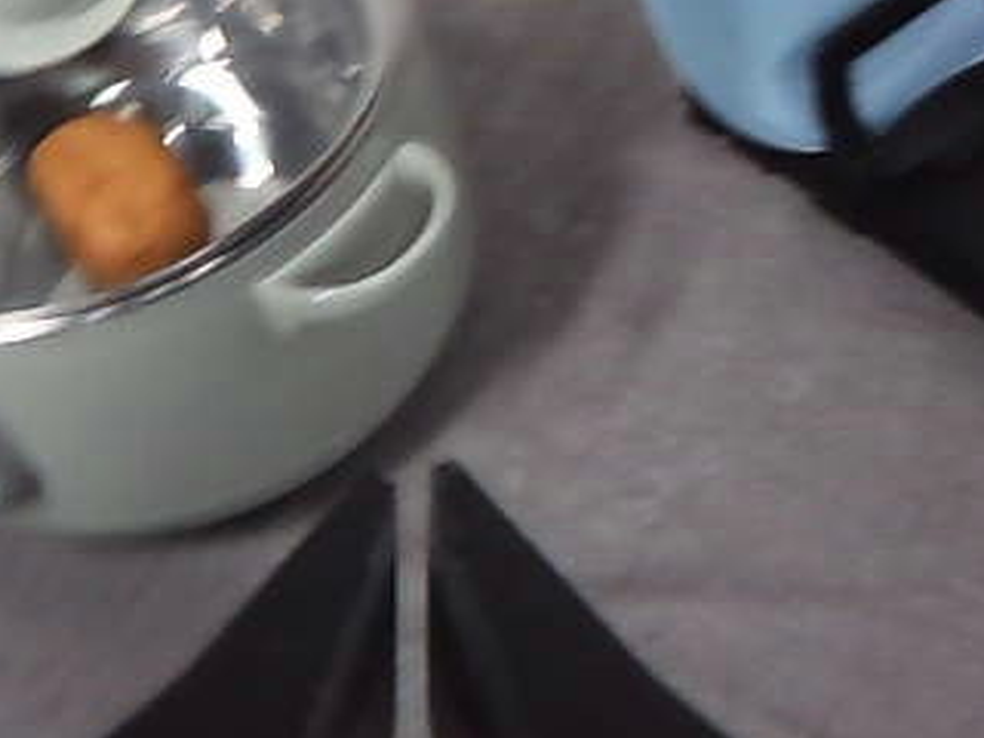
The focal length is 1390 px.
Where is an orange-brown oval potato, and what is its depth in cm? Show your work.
Position in the image: (112, 186)
Edges: (59, 233), (174, 157)
Span in the image = sqrt((174 - 59)^2 + (233 - 157)^2) = 138 px
Real span ≈ 5.0 cm
Distance from the camera = focal length * real span / span in the image = 1390 * 5.0 / 138 = 50.4 cm
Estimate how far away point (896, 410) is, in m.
0.480
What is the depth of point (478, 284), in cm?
55.7
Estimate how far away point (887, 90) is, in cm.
54.1
